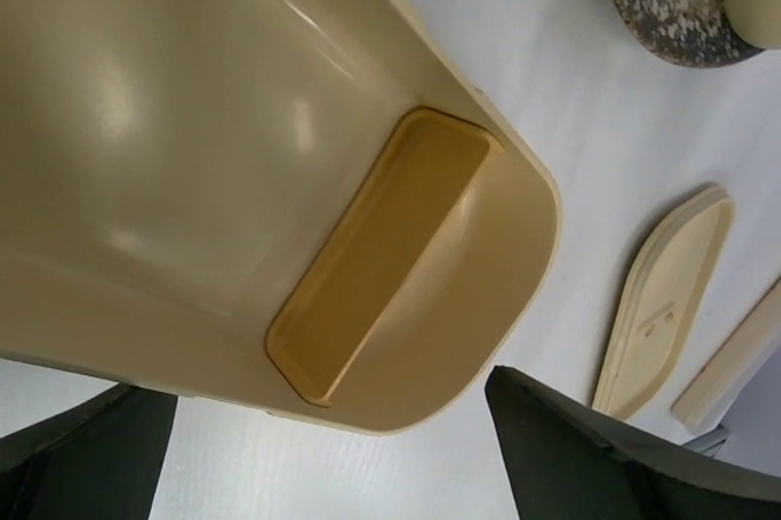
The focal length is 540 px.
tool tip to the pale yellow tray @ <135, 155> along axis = 3.4 cm.
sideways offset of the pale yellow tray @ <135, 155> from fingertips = 5.0 cm left.
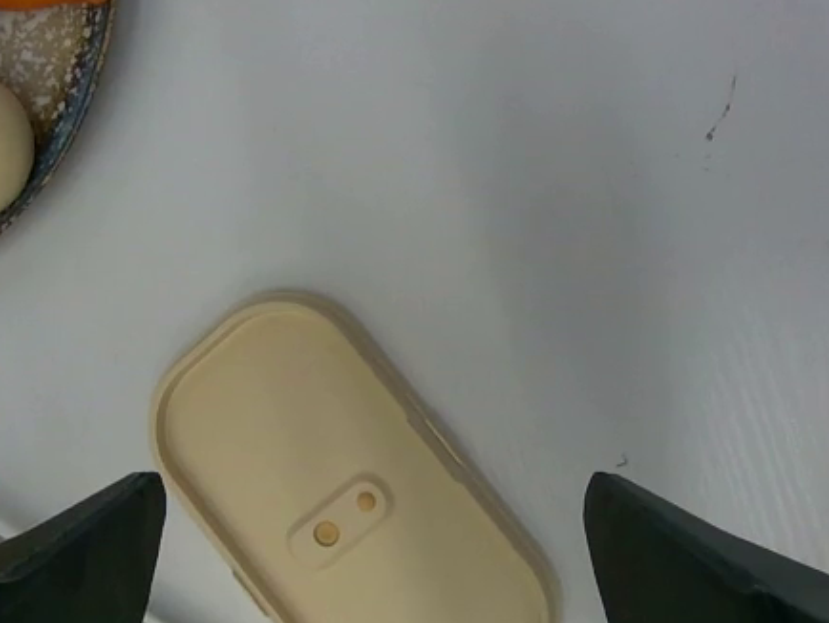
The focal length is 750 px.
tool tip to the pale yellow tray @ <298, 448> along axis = 9.5 cm.
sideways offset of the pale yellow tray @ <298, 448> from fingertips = 3.0 cm left.
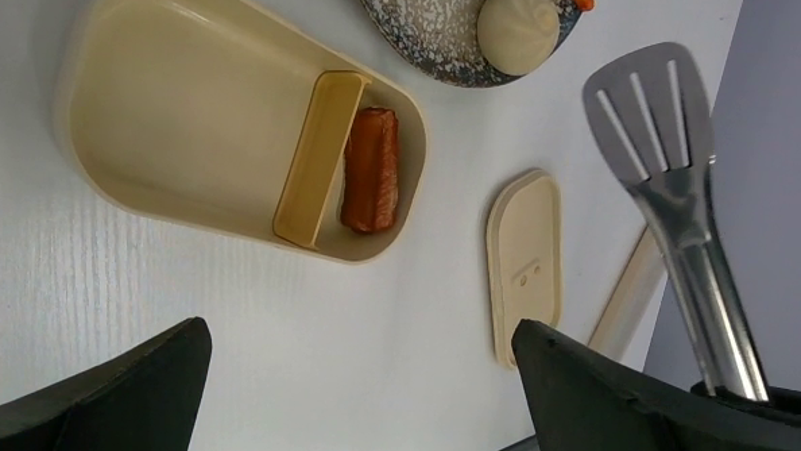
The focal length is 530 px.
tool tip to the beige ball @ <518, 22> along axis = 25.1 cm.
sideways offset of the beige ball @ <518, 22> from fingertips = 9.4 cm right.
